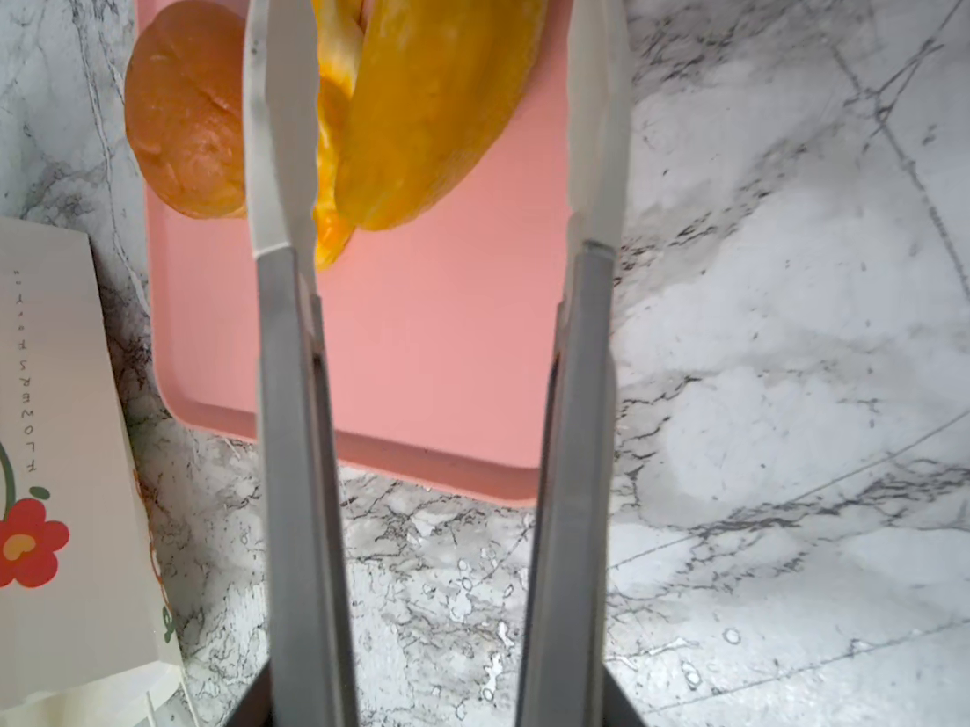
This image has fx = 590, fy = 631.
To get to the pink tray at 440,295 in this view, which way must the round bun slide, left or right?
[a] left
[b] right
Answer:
[b]
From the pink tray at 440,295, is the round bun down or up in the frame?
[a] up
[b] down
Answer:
[a]
